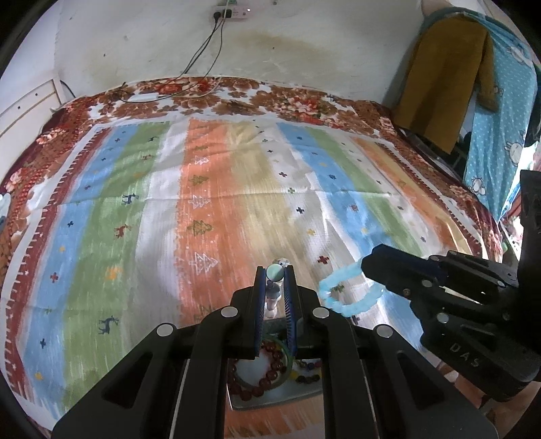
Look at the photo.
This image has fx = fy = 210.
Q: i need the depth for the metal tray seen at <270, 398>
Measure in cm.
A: 17.4 centimeters
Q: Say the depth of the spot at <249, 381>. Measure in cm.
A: 17.9 centimeters
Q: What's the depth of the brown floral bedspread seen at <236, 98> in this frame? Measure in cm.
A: 78.1 centimeters
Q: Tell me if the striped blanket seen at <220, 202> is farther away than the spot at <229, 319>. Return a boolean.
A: True
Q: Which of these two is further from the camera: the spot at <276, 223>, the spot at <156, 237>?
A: The spot at <276, 223>
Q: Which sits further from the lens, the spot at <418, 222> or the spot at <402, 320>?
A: The spot at <418, 222>
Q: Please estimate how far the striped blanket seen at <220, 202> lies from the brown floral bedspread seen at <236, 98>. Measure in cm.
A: 65.0 centimeters
